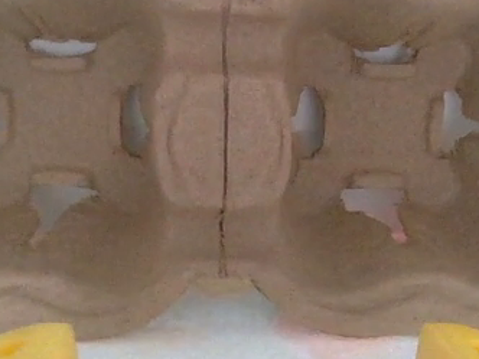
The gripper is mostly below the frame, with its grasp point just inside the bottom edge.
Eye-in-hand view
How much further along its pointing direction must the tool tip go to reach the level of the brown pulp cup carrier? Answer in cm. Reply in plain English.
Still 10.4 cm.
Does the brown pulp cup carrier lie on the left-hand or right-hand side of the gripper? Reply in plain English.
I'd say left.
